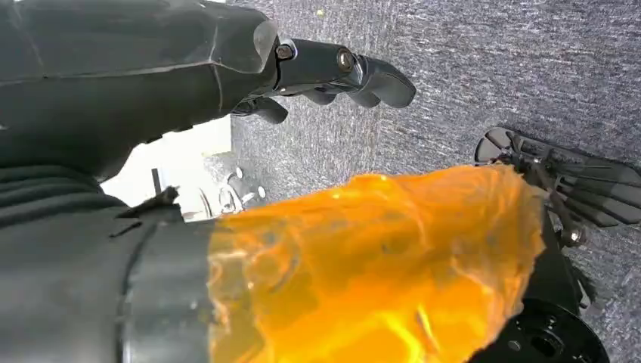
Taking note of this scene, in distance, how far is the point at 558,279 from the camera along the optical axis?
0.914 ft
